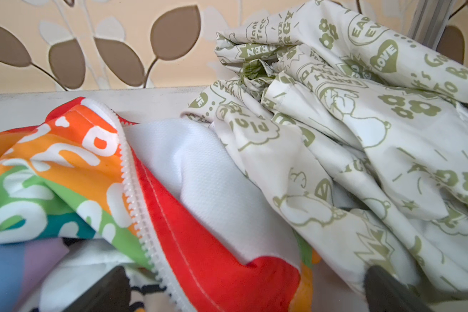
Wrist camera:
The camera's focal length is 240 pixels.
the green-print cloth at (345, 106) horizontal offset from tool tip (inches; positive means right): 3
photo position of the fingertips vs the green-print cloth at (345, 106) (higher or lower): lower
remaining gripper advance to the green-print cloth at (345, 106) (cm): 9
